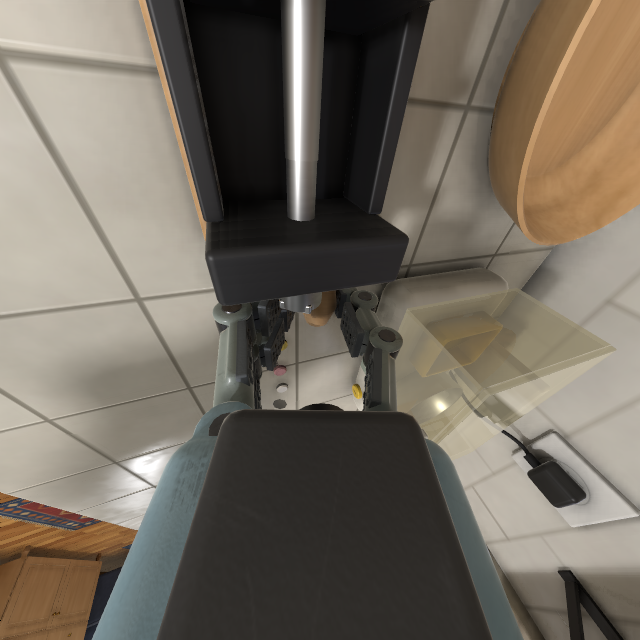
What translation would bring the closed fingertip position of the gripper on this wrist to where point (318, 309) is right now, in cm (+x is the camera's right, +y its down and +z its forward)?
(0.4, 1.4, -2.2)

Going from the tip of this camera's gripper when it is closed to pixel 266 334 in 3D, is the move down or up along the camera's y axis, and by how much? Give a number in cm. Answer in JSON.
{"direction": "down", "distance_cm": 2.6}

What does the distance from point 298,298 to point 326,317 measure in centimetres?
5.3

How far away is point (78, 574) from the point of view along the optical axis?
106.19 inches

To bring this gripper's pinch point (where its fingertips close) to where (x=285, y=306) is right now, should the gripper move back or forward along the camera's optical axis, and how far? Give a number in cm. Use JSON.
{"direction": "back", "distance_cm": 6.3}

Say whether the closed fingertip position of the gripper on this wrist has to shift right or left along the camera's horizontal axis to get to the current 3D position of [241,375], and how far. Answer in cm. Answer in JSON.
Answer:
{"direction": "left", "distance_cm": 1.9}

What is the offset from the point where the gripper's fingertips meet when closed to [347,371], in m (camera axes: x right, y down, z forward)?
(0.038, 0.082, 0.136)

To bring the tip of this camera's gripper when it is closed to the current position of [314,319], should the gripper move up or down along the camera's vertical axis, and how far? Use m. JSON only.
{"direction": "down", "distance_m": 0.019}

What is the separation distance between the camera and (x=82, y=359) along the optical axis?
155 millimetres

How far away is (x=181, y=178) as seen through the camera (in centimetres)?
11.0

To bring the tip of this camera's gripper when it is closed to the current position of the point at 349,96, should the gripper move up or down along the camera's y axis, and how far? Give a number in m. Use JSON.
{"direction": "up", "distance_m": 0.046}

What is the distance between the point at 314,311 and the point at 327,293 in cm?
1.2

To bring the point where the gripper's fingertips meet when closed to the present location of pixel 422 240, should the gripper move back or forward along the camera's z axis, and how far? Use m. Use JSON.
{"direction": "forward", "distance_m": 0.040}

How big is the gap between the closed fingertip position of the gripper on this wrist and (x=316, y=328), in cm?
7.2

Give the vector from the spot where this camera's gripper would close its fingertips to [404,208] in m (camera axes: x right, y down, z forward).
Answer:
(0.063, -0.058, 0.015)

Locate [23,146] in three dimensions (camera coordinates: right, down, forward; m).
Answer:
(-0.114, -0.067, 0.089)

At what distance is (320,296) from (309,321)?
0.051 m

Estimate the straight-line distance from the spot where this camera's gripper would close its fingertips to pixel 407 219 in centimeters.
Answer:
8.9

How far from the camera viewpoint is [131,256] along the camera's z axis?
0.410ft

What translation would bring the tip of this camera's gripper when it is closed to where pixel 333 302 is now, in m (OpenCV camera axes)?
(0.012, 0.010, -0.019)
